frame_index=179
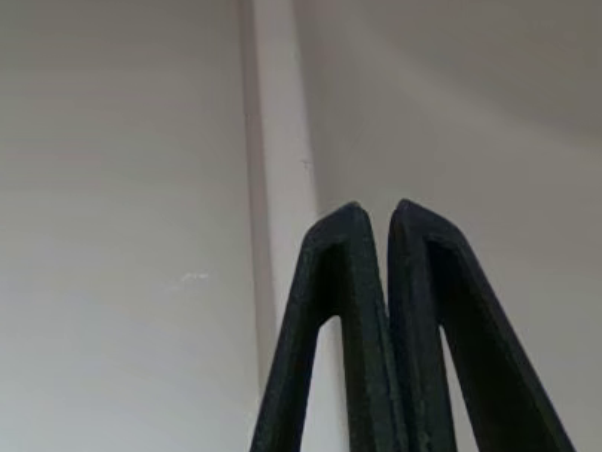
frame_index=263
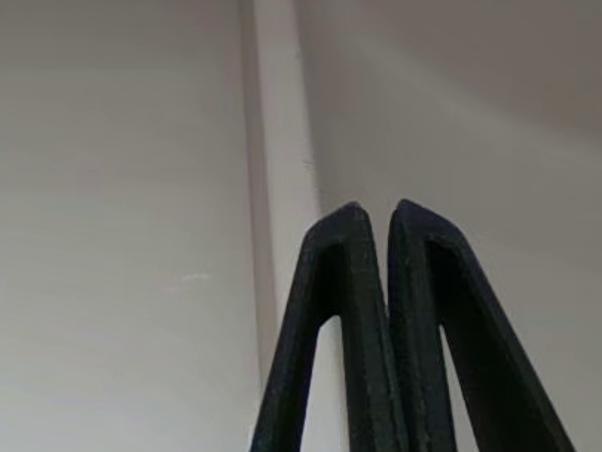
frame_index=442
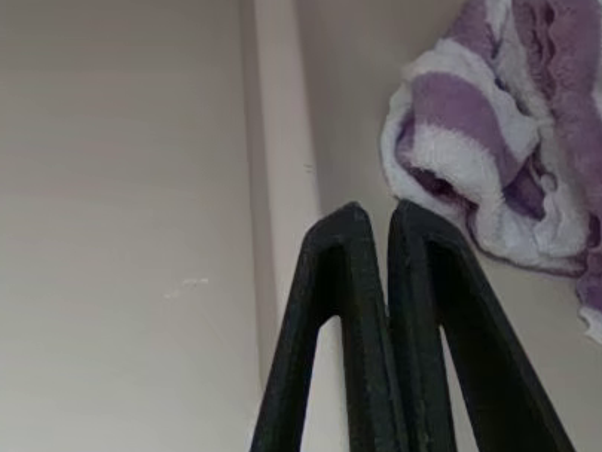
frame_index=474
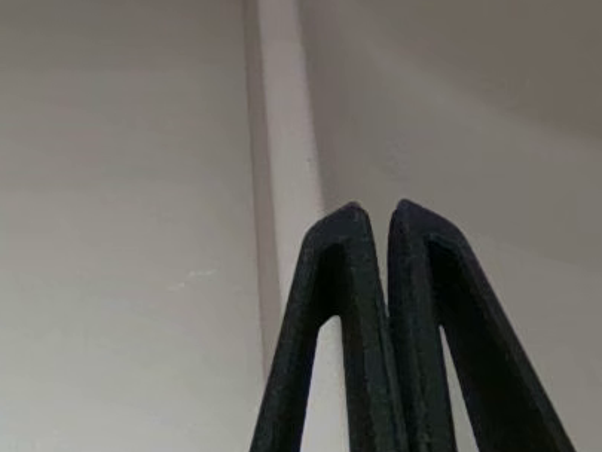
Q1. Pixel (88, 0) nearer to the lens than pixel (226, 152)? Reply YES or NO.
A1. NO.

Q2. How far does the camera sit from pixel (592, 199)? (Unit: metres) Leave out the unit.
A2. 0.463

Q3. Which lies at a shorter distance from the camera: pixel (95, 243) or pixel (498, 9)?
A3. pixel (95, 243)

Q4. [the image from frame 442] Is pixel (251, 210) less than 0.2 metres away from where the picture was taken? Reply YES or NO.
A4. NO.

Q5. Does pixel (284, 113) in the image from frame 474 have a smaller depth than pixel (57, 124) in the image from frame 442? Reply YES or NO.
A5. YES.

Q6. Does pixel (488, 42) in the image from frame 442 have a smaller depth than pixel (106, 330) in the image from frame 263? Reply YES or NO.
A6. NO.

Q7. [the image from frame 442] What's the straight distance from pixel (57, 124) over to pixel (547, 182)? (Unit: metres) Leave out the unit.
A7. 0.202

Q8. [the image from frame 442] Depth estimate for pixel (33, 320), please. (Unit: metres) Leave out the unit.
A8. 0.326

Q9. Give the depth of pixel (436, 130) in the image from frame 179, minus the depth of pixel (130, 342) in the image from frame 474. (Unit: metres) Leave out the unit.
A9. 0.129

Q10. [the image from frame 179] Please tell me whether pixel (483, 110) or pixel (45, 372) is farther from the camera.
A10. pixel (483, 110)

